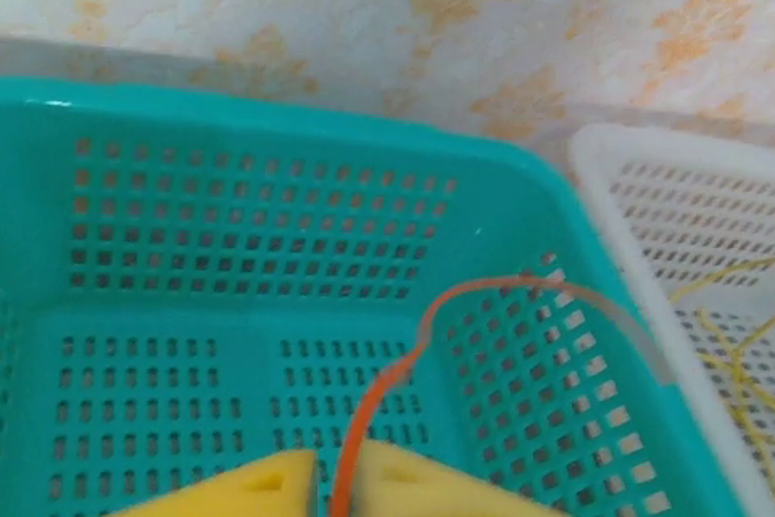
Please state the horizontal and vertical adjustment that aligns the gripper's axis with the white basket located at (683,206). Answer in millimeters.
Move the gripper 208 millimeters right and 72 millimeters down.

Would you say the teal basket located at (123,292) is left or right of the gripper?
Should be left.

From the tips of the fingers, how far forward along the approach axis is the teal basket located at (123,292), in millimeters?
Estimated 178 millimeters.

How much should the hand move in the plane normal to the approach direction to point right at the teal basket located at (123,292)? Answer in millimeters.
The in-plane displacement from the gripper axis to the teal basket located at (123,292) amounts to 95 millimeters left and 74 millimeters down.

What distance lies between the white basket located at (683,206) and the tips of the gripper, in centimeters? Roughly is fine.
I'd put it at 36 centimeters.

